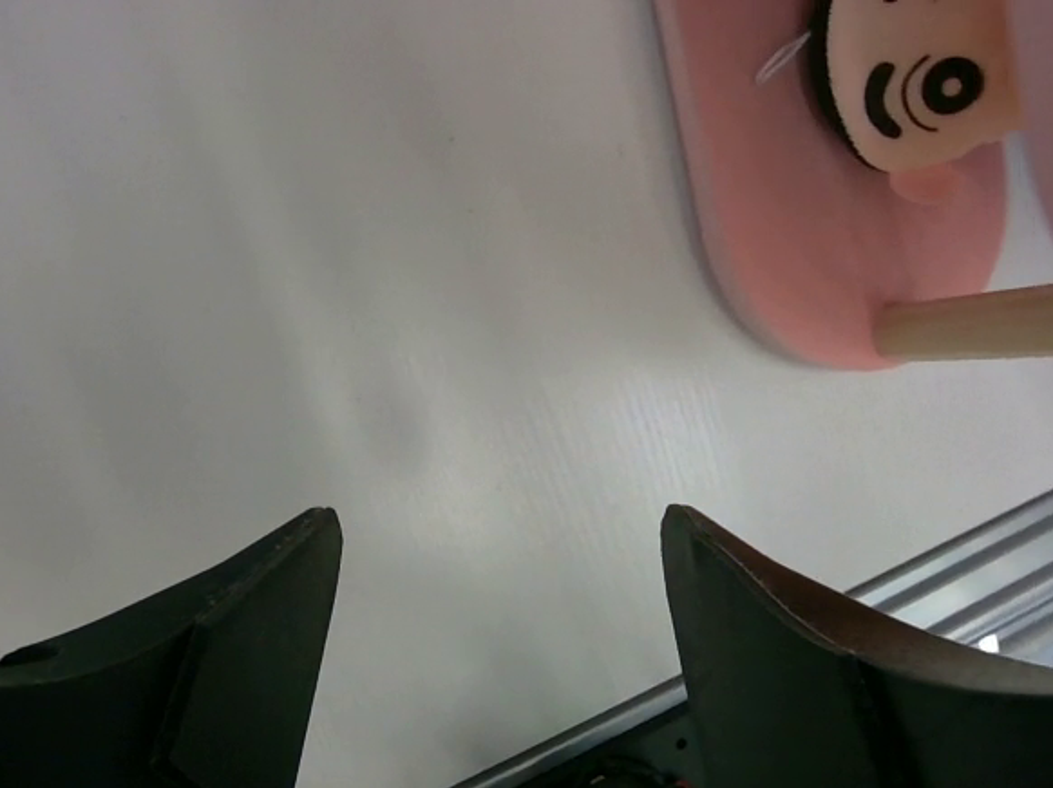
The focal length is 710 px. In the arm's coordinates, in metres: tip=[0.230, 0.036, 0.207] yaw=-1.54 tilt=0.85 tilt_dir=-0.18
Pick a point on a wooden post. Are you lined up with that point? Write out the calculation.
Wooden post: pixel (1017, 324)
Spot straight below the gripper: (410, 458)
Error right in the image: about 0.243 m
Error up in the image: about 0.059 m
Image right, in the arm's axes = (cos(yaw), sin(yaw)) = (cos(-1.54), sin(-1.54)) = (0.031, -1.000)
Image up, in the arm's axes = (-sin(yaw), cos(yaw)) = (1.000, 0.031)
Move = error right * image right + error up * image up = 0.243 * (0.031, -1.000) + 0.059 * (1.000, 0.031) = (0.067, -0.241) m
Goal = tip + move = (0.230, 0.036) + (0.067, -0.241) = (0.297, -0.205) m
Distance to move = sqrt(0.067^2 + (-0.241)^2) = 0.250 m
Lined up (within 0.02 m)? 0.250 >= 0.02, so no
